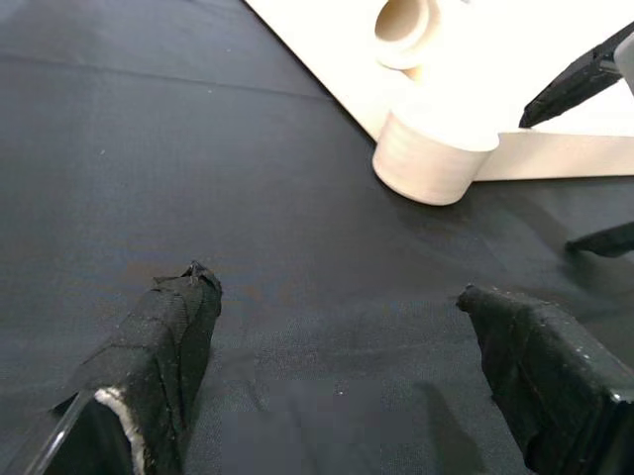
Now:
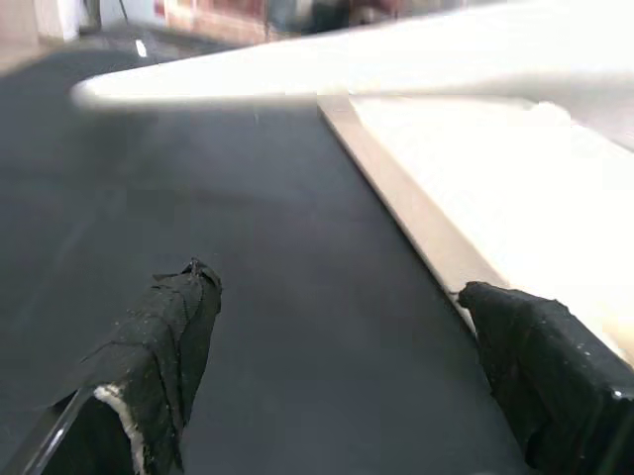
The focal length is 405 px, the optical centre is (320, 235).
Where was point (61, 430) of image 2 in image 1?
on the gripper
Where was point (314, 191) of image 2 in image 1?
[229, 72]
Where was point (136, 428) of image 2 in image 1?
on the gripper
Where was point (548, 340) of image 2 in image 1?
on the gripper
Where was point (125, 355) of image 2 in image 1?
on the gripper
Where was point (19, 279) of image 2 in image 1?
out of view
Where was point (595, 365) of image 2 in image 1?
on the gripper
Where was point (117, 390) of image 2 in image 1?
on the gripper
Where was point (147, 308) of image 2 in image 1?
on the gripper
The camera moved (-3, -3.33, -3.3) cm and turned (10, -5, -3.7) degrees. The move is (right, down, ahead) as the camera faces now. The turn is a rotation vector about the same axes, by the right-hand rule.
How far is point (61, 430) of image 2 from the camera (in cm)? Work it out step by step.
Same point in image 1: it moves with the camera, so can't triangulate
Depth by eye ≈ 5.2 cm
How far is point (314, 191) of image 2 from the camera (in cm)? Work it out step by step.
Same point in image 1: (229, 72)
Lens distortion: small
With the camera's turn undone = (229, 72) rotated by (-10, 5, 3.7) degrees = (277, 147)
Parallax in y = 147 - 191 = -44 px
Pixels from centre = 147 - 235 = -88 px
Depth = (focal length × move down - pixels from centre × move ahead) / parallax = (405 × (-3.33) - (-88) × (-3.3)) / (-44) = (-1348.65 - 290.4) / (-44) = -1639.05 / (-44) = 37.3 cm
